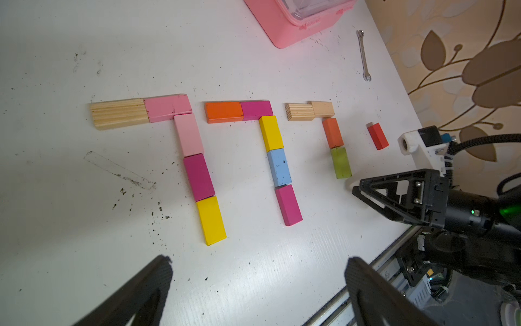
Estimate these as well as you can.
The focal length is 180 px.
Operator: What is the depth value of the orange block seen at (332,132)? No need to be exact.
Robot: Approximately 392 millimeters.
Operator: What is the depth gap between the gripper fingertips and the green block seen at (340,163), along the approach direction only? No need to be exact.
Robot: Approximately 282 millimeters.
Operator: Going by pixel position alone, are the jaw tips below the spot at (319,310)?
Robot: No.
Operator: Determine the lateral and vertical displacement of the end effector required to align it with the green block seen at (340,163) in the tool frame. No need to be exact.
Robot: Right: 174 millimeters, then down: 89 millimeters.
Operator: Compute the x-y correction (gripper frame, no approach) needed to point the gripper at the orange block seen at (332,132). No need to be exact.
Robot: Right: 159 millimeters, then down: 36 millimeters.
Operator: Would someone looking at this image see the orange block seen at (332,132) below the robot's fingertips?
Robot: No.
